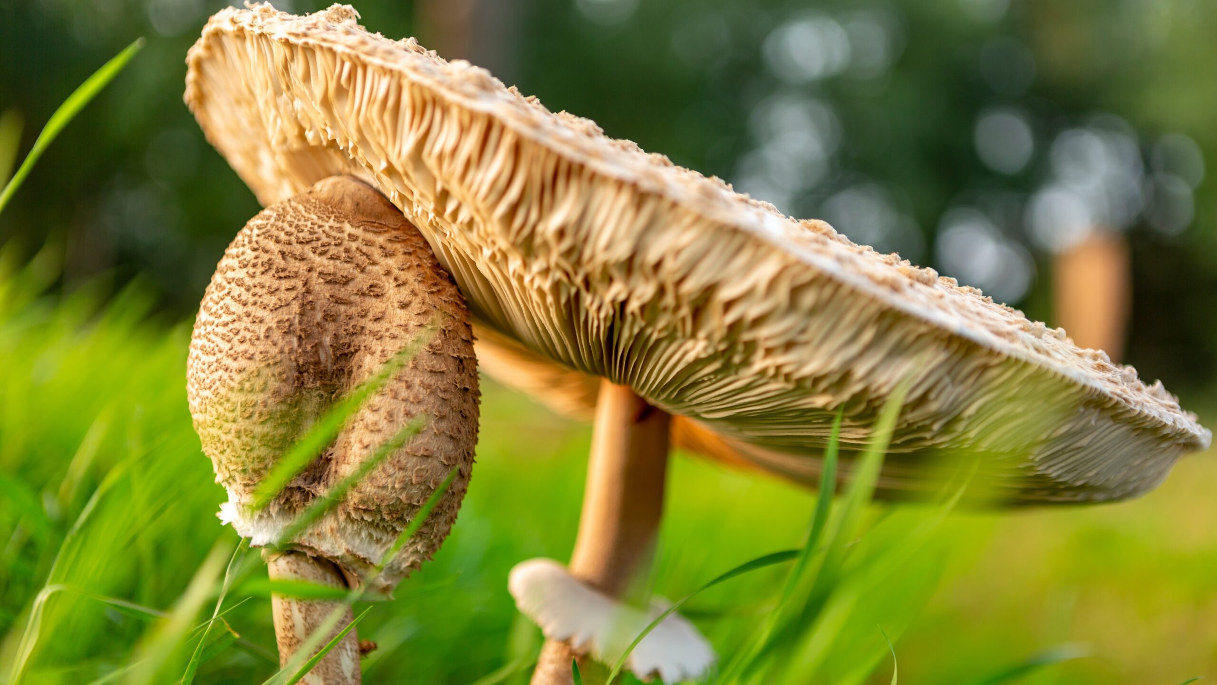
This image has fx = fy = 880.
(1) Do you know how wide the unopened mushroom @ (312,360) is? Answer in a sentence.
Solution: Edge to edge, the unopened mushroom @ (312,360) spans 5.6 centimeters.
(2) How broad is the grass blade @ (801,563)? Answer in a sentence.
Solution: The grass blade @ (801,563) has a width of 0.4 centimeters.
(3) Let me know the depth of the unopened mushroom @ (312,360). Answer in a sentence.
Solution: The z-distance from the camera to the unopened mushroom @ (312,360) is 17.1 centimeters.
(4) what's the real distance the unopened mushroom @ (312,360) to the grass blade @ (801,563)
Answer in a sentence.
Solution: The straight-line distance between the unopened mushroom @ (312,360) and the grass blade @ (801,563) is 9.9 centimeters.
